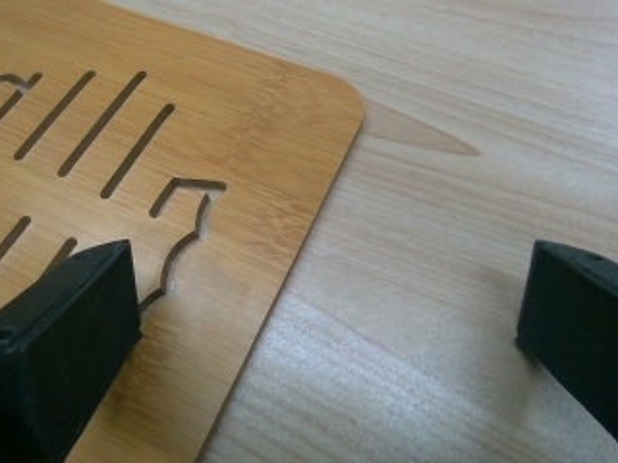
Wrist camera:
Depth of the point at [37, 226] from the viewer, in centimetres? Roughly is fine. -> 11 cm
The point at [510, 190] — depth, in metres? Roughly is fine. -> 0.12 m
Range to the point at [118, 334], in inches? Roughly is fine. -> 3 in
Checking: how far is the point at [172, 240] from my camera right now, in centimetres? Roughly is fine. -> 10 cm
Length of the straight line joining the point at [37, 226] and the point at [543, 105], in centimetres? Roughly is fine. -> 15 cm
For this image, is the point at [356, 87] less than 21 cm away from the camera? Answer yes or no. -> Yes
